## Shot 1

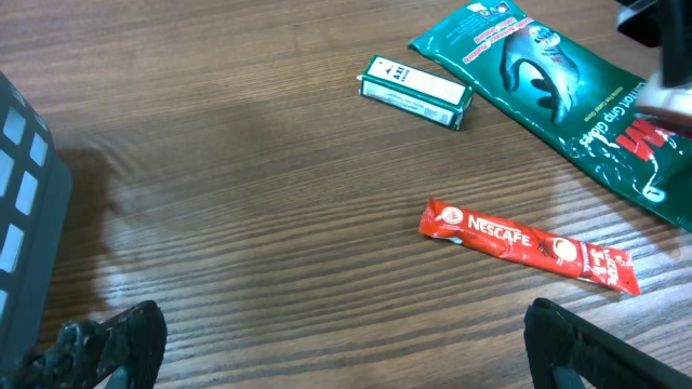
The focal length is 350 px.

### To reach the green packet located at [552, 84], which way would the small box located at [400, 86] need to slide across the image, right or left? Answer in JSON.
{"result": "right"}

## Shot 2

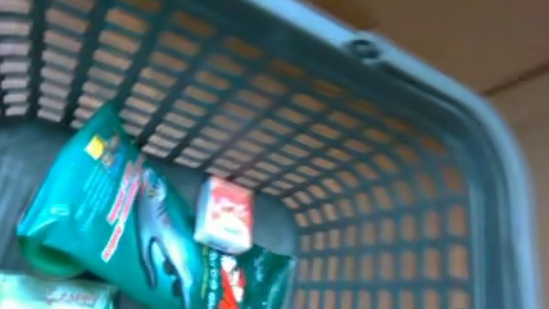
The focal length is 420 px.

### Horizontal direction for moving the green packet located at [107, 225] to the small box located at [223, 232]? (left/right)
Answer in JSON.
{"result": "right"}

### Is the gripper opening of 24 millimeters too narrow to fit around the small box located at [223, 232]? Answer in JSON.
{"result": true}

